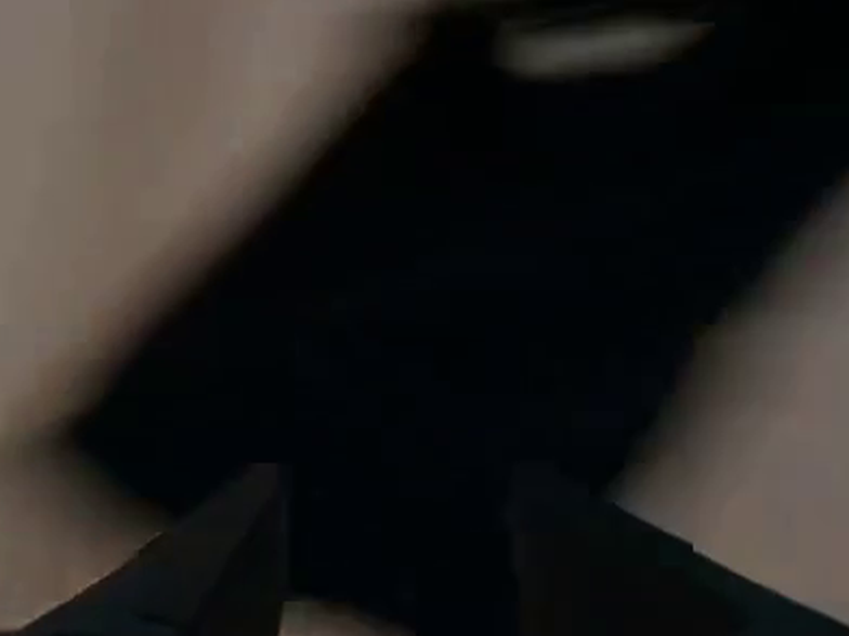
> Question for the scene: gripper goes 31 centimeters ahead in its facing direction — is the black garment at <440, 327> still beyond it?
no
